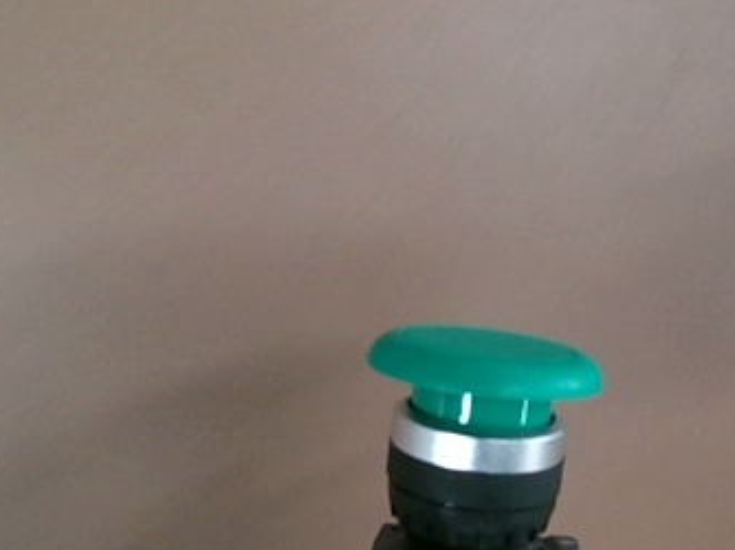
- depth margin the spot at column 568, row 489 over the round green cap seen at column 483, row 368: 175 millimeters
- viewer distance to the spot at column 599, row 493: 302 millimeters
- direct distance the spot at column 69, row 218–the round green cap seen at column 483, row 368: 200 millimeters
- the spot at column 183, row 199 z-depth: 289 millimeters
- the spot at column 170, row 205 camera range: 290 millimeters
- depth to the spot at column 69, row 218: 290 millimeters
- est. distance the spot at column 599, row 493 to the spot at column 716, row 394: 57 millimeters
- the spot at column 100, row 267 depth estimate: 292 millimeters
